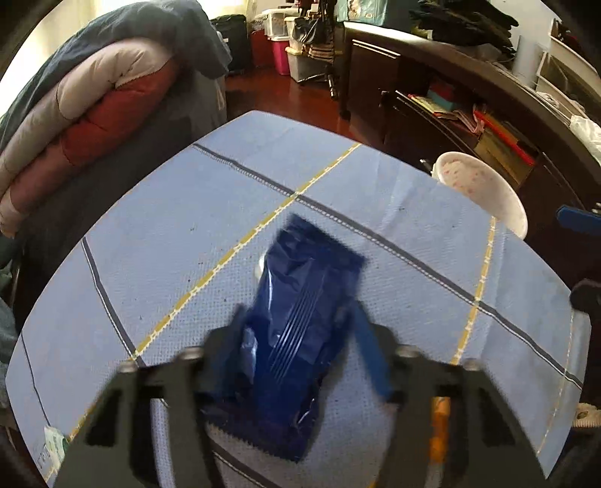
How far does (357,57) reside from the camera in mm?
814

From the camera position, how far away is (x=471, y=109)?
588 millimetres

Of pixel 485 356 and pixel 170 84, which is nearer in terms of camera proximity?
pixel 485 356

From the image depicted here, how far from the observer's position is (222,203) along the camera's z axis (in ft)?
0.585

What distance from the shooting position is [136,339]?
0.118 m

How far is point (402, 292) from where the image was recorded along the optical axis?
0.445 feet

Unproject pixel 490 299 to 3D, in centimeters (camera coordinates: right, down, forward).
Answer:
(14.3, 3.8, 12.8)

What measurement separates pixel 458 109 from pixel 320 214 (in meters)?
0.905

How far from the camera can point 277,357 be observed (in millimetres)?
104

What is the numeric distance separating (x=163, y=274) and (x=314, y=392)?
0.127 metres

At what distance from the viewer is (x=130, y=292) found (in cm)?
13.6

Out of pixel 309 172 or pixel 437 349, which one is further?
pixel 309 172

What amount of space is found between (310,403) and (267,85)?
7.183ft

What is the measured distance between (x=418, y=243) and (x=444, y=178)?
1.243 ft

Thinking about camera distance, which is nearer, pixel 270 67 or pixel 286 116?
pixel 286 116

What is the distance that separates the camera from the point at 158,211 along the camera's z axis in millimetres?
177

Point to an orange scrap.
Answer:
(440, 431)

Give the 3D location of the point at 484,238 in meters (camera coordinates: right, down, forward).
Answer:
(0.162, -0.010, 0.157)

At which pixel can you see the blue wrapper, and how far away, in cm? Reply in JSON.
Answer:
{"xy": [300, 338], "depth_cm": 10.9}
